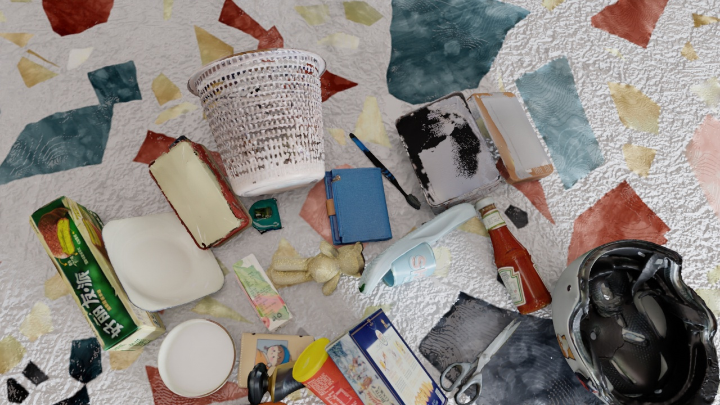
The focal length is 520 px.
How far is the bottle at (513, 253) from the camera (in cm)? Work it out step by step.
Opposite edges: (480, 199), (537, 310)
Actual size ≈ 21.2 cm
Size in pixels = √((537 − 480)² + (310 − 199)²) = 125 px
Depth = focal length × actual size ÷ size in pixels = 520 × 21.2 ÷ 125 = 88.2 cm
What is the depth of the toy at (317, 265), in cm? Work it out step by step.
Opposite edges: (271, 263), (364, 268)
Actual size ≈ 15.2 cm
Size in pixels = √((364 − 271)² + (268 − 263)²) = 93 px
Depth = focal length × actual size ÷ size in pixels = 520 × 15.2 ÷ 93 = 85.0 cm
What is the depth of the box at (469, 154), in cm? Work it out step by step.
Opposite edges: (414, 170), (529, 121)
Actual size ≈ 22.0 cm
Size in pixels = √((529 − 414)² + (170 − 121)²) = 125 px
Depth = focal length × actual size ÷ size in pixels = 520 × 22.0 ÷ 125 = 91.5 cm
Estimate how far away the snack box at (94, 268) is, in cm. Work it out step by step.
Opposite edges: (54, 199), (139, 346)
Actual size ≈ 25.9 cm
Size in pixels = √((139 − 54)² + (346 − 199)²) = 170 px
Depth = focal length × actual size ÷ size in pixels = 520 × 25.9 ÷ 170 = 79.2 cm
